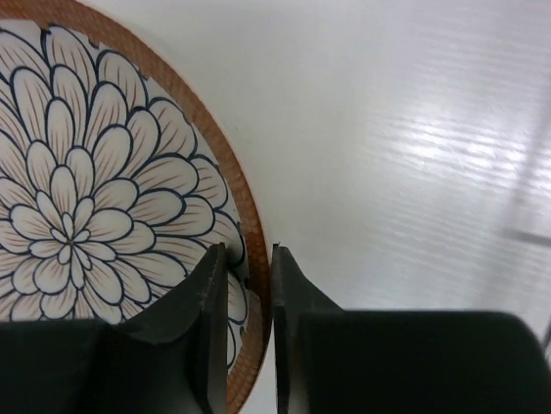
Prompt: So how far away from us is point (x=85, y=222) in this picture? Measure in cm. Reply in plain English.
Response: Point (x=85, y=222) is at a depth of 16.6 centimetres.

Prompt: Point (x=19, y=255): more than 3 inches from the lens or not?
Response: Yes

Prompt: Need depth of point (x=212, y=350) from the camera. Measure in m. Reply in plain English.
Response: The distance between the lens and point (x=212, y=350) is 0.077 metres.

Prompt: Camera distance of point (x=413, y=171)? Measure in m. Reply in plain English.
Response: Measured from the camera, point (x=413, y=171) is 0.150 metres away.

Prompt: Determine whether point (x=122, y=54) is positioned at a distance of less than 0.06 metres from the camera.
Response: No

